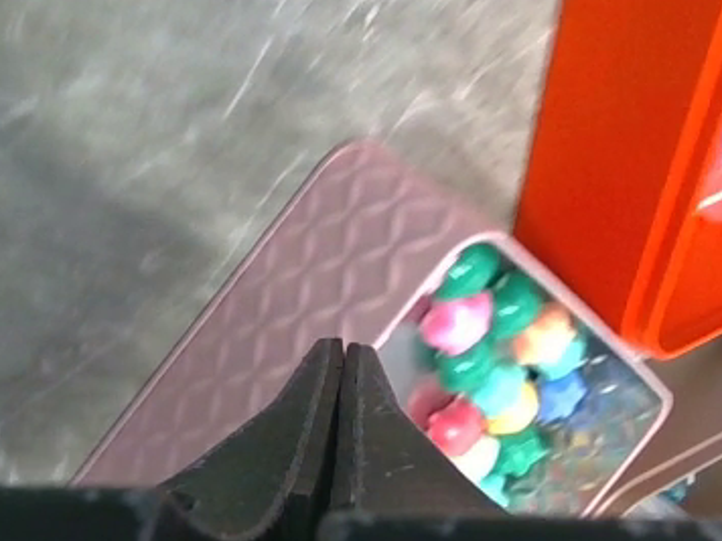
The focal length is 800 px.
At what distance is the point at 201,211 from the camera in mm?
193

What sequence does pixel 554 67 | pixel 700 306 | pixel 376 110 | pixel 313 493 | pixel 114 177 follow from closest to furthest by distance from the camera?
pixel 313 493
pixel 114 177
pixel 376 110
pixel 554 67
pixel 700 306

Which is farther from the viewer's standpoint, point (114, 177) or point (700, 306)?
point (700, 306)

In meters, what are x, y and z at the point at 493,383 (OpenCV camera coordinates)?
(0.044, 0.037, 0.262)

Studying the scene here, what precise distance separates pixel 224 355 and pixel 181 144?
0.183ft

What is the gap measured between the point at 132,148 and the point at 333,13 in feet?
0.184

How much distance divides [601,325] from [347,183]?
0.091 meters

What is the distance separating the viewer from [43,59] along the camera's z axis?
0.154 meters

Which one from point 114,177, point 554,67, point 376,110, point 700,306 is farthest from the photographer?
point 700,306

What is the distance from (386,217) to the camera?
193 mm

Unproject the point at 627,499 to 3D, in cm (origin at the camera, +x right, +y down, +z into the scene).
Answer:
(10.9, 9.3, 32.0)

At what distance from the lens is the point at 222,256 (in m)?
0.203

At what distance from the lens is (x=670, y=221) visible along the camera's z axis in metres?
0.212

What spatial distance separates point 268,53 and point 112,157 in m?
0.042

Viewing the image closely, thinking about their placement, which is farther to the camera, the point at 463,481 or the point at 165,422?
the point at 165,422

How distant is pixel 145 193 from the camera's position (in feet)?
0.595

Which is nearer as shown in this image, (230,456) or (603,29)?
(230,456)

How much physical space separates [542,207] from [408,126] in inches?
2.26

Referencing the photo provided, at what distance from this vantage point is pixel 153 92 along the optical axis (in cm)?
17.0

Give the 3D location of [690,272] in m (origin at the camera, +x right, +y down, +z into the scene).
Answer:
(0.125, 0.001, 0.298)

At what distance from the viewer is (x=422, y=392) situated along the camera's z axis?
275mm

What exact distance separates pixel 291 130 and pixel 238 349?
0.186 ft

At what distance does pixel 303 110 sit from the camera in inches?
7.66
